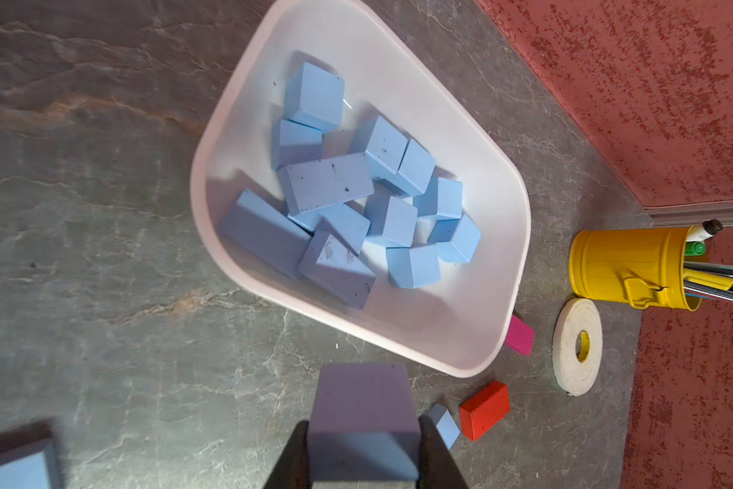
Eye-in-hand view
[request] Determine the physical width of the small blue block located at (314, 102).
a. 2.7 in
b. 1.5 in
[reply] b. 1.5 in
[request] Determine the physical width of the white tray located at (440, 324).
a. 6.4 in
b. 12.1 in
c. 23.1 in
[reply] a. 6.4 in
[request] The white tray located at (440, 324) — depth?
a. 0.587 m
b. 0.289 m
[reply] b. 0.289 m
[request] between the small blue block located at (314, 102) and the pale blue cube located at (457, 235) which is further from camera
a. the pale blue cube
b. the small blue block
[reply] a. the pale blue cube
